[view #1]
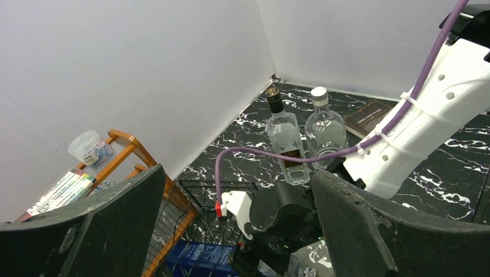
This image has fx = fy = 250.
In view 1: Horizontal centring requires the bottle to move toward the left.
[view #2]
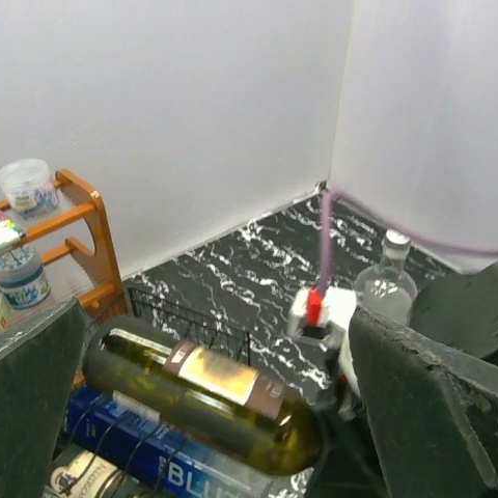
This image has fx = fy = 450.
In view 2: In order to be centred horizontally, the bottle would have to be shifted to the right.
